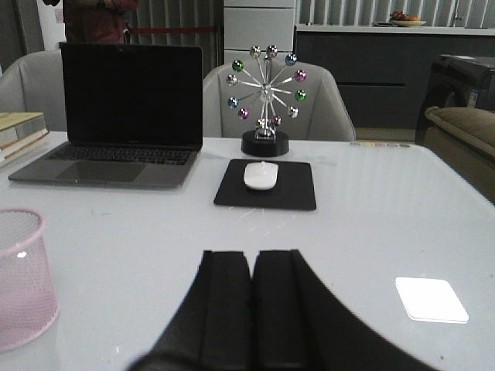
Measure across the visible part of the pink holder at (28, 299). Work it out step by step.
Real span ≈ 12.1 cm
Edges: (29, 210), (29, 341)
Span in the image = 341 − 210 = 131 px
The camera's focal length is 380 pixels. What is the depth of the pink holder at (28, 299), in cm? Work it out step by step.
Depth = focal length × real span ÷ span in the image = 380 × 12.1 ÷ 131 = 35.1 cm
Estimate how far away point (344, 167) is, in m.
0.762
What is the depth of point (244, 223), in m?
0.553
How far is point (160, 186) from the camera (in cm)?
65.5
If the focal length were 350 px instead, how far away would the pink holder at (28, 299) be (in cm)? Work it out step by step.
Depth = focal length × real span ÷ span in the image = 350 × 12.1 ÷ 131 = 32.3 cm
